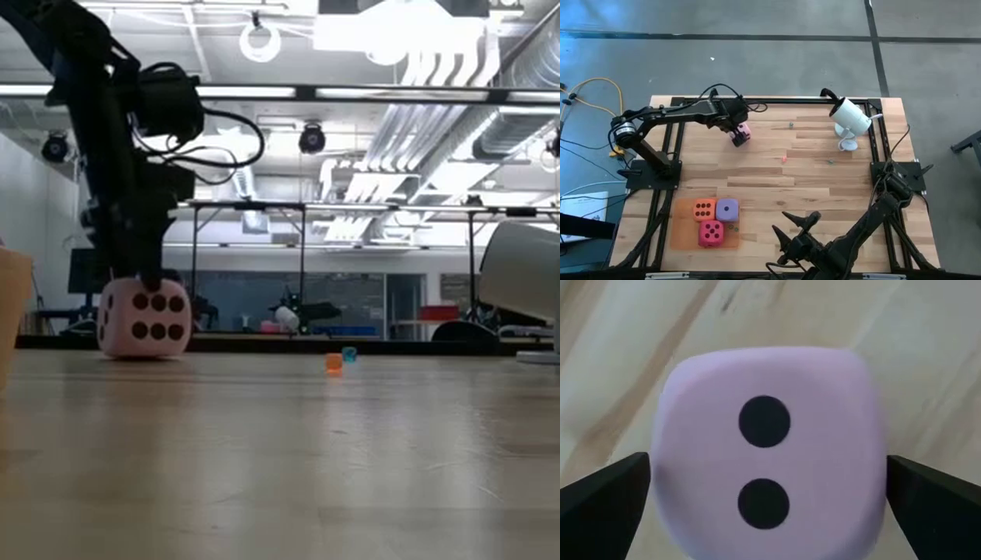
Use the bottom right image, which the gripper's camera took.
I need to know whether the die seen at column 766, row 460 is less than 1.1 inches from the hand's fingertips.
Yes
